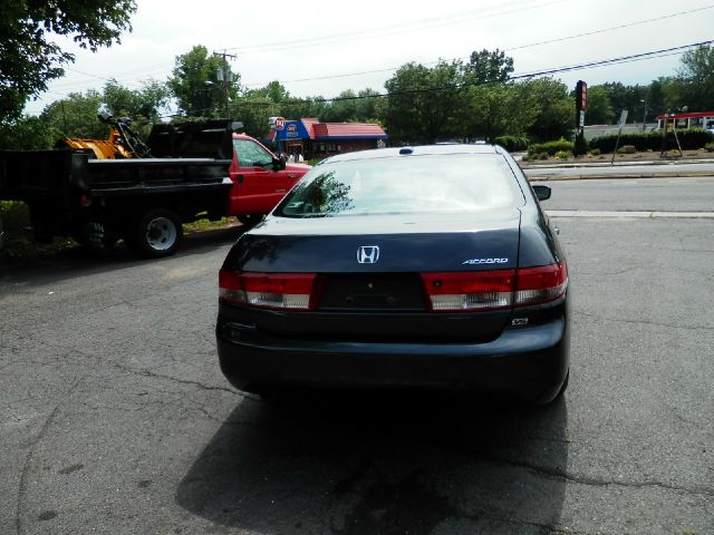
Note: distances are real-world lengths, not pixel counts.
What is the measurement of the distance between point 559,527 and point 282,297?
153cm

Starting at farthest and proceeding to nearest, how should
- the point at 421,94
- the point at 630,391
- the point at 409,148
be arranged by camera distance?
the point at 421,94 > the point at 409,148 > the point at 630,391

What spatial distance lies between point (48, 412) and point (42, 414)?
0.03 m

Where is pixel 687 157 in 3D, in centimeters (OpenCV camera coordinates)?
(1752, -582, 2881)

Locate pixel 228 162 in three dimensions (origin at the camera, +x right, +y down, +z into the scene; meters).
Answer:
(-2.23, -1.83, 9.42)

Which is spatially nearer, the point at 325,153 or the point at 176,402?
the point at 176,402

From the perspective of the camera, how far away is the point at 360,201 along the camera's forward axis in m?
3.14

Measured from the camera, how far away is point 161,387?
3.71 metres

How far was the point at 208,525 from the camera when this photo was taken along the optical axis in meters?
2.30

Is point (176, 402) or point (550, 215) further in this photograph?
point (550, 215)

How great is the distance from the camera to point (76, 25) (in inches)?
409

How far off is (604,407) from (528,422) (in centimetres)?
50

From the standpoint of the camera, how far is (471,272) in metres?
2.38

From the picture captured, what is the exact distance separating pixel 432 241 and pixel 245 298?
3.15 ft

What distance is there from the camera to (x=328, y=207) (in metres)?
3.13

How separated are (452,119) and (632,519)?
187 ft

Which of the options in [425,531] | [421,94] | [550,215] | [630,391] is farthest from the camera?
[421,94]

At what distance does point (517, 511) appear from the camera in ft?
7.51

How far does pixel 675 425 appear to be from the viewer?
2.91 metres

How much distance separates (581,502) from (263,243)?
1.86 metres

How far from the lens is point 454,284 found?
2383mm

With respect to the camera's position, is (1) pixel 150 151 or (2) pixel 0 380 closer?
(2) pixel 0 380

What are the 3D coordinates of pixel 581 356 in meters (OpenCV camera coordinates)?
(1.62, 0.64, 3.91)
